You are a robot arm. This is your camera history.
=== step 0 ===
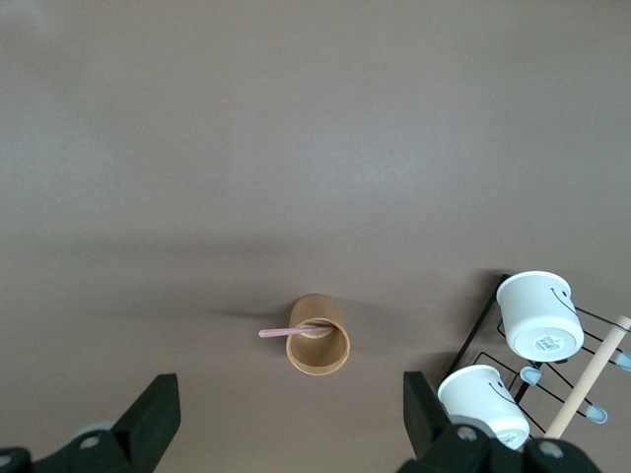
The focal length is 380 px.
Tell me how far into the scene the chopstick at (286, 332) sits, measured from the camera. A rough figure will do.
Approx. 467 millimetres.
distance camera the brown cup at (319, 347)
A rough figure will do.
Approx. 570 millimetres.
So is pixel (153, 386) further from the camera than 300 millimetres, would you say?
No.
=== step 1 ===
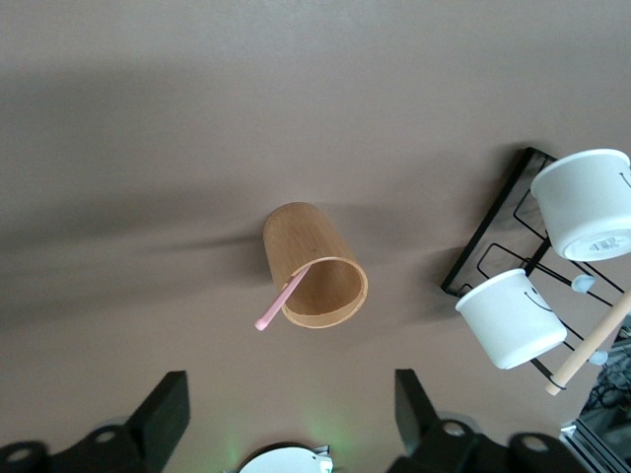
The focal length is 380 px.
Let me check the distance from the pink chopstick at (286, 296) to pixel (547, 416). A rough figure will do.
Approx. 815 millimetres.
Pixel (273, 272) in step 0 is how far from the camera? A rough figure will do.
Approx. 608 millimetres.
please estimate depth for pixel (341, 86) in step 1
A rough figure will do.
Approx. 388 millimetres.
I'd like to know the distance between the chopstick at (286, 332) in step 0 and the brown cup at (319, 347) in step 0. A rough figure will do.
Approx. 121 millimetres.
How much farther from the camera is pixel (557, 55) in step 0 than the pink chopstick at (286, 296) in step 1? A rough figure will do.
290 millimetres.
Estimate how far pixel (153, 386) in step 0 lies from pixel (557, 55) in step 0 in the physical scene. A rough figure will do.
Approx. 703 millimetres.
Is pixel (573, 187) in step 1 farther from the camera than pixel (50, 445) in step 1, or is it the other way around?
Pixel (50, 445) in step 1.
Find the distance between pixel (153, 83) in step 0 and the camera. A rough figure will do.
Approx. 568 millimetres.
